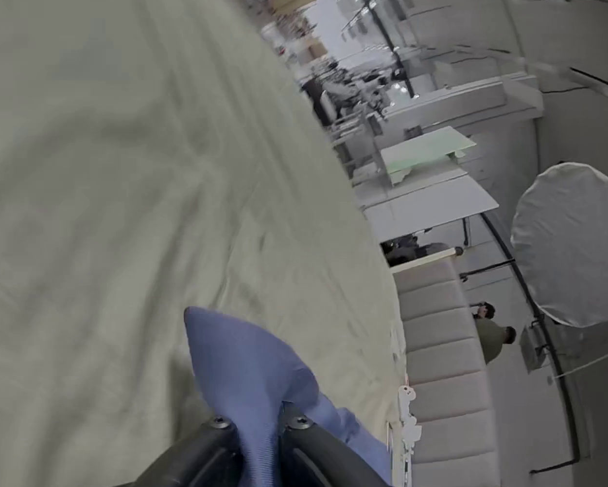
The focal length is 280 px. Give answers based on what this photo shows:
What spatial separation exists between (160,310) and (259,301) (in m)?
0.108

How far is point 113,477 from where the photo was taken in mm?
69

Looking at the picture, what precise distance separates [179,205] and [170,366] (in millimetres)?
106

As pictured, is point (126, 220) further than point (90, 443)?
Yes

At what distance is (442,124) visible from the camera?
538.7 cm

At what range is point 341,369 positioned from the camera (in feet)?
1.245

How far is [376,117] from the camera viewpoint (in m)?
3.836

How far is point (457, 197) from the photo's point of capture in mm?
3066

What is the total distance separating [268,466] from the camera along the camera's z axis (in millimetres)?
70

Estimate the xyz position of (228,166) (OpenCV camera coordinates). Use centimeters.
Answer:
(-7.0, -7.6, 25.5)

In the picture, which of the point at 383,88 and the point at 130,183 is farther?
the point at 383,88

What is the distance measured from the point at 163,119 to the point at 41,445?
8.64 inches

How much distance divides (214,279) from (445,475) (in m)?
1.096

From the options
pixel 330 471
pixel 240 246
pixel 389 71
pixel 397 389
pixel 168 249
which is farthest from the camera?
pixel 389 71

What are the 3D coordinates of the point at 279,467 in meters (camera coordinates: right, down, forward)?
(-0.006, 0.074, 0.071)

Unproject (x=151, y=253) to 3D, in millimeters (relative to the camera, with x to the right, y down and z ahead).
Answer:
(-86, 4, 141)

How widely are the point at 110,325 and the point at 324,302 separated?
0.311 meters

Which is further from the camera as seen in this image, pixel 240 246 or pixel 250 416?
pixel 240 246

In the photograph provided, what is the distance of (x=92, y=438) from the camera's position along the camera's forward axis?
0.071 metres

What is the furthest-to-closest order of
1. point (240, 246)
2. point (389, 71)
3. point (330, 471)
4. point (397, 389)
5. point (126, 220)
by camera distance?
point (389, 71) → point (397, 389) → point (240, 246) → point (126, 220) → point (330, 471)

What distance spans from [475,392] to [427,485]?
39.4 cm

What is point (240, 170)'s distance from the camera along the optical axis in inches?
10.86

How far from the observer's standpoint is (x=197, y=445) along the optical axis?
0.062 m
